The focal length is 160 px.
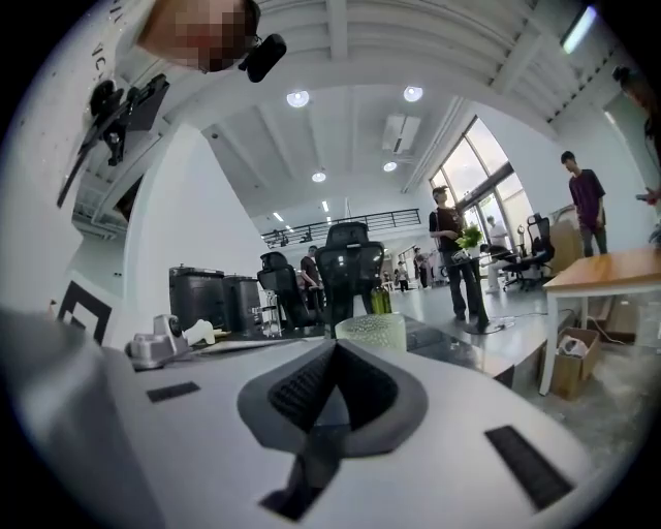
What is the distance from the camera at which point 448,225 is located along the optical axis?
1750 millimetres

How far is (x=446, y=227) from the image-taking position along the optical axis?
1763 millimetres

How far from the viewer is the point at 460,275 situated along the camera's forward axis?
5.608 ft

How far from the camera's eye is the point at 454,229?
1.71m

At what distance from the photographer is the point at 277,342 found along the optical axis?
0.47 m

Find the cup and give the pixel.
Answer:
[373, 331]

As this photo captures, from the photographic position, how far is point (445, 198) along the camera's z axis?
181.9cm

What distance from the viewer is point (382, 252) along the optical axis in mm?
1110

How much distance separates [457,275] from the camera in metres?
1.72
